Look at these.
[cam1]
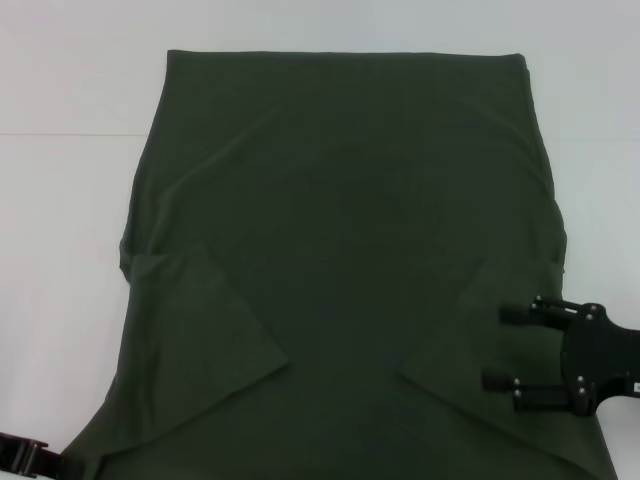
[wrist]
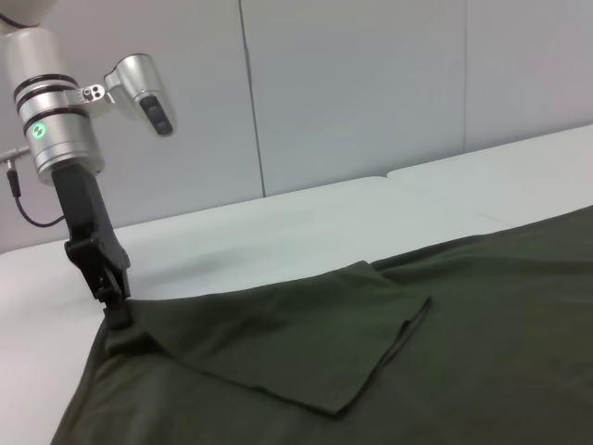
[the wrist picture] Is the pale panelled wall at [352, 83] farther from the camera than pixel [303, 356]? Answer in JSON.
{"result": true}

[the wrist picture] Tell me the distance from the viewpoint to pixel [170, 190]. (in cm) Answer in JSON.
{"result_cm": 89.2}

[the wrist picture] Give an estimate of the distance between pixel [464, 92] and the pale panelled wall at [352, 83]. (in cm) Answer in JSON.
{"result_cm": 23.3}

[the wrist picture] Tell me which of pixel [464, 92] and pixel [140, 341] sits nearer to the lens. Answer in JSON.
{"result": "pixel [140, 341]"}

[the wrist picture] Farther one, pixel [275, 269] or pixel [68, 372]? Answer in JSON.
{"result": "pixel [275, 269]"}

